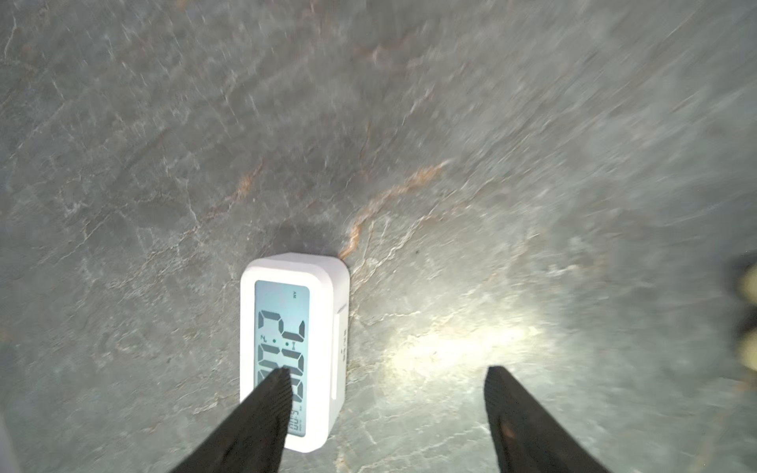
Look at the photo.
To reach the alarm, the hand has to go left.
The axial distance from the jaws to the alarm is 7.1 cm.
